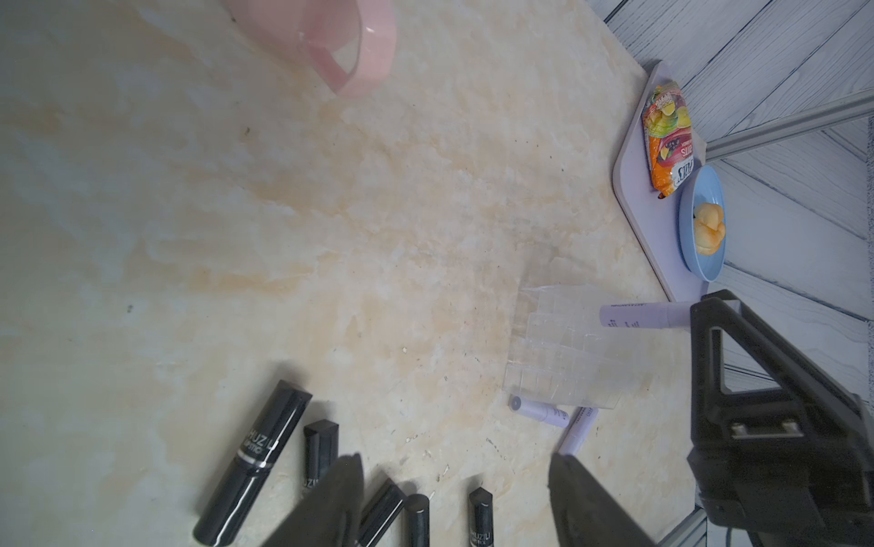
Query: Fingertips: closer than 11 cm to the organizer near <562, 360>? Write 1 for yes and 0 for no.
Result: 0
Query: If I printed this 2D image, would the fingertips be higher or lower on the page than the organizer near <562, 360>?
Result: lower
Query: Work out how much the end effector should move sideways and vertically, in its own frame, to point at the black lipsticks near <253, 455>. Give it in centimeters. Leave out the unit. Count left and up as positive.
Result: (+10.1, -5.5)
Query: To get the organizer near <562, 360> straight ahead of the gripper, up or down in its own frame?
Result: down
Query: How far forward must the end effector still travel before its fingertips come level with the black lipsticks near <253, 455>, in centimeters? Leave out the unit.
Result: 4.3
